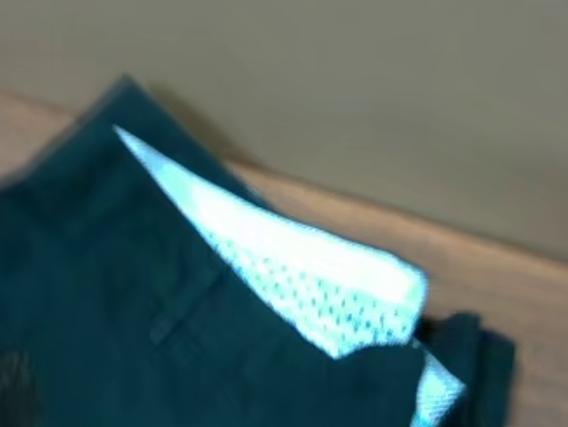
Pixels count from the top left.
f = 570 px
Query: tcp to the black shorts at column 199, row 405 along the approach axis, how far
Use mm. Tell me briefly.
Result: Approximately 103 mm.
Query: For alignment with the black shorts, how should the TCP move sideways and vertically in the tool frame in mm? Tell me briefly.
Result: Adjust 50 mm to the left and 119 mm down.
